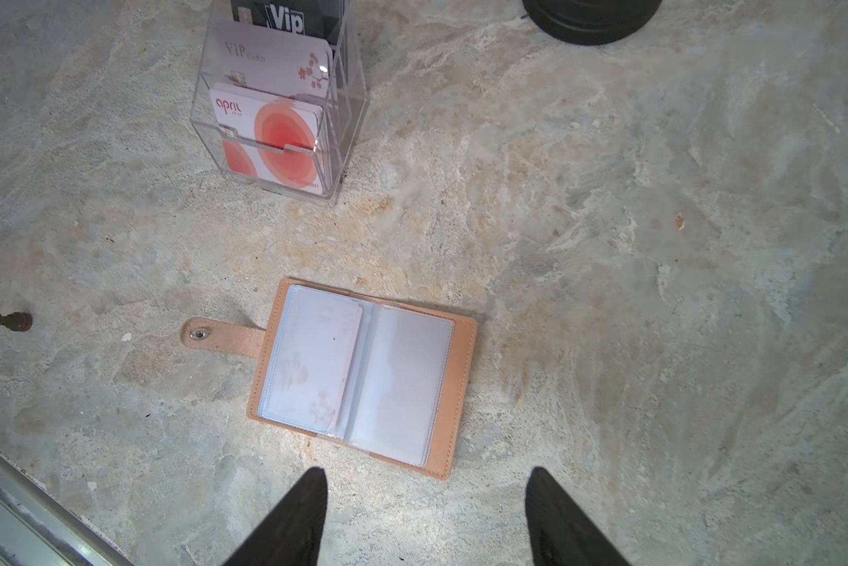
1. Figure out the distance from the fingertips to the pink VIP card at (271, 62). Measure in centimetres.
26.7 cm.
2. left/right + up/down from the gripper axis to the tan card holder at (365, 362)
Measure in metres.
0.045 m to the left, then 0.061 m down.
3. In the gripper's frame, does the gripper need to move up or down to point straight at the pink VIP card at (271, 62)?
Up.
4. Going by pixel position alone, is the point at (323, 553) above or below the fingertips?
Below.
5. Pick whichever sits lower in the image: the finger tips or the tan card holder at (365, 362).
The finger tips.
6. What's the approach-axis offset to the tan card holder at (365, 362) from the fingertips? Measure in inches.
5.3 in.
